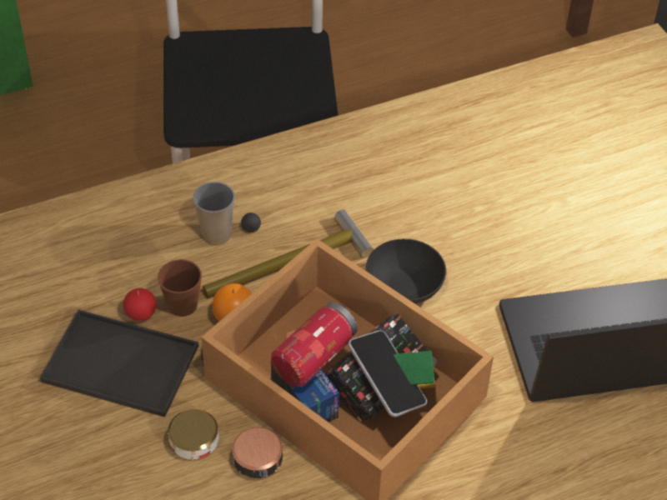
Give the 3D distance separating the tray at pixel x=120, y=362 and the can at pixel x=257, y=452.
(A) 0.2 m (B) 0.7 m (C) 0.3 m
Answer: (C)
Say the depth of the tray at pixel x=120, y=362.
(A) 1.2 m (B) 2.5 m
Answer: (B)
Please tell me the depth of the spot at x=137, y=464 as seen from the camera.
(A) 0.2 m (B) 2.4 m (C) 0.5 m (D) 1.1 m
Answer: (B)
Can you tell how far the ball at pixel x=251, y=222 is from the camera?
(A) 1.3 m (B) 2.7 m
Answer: (B)
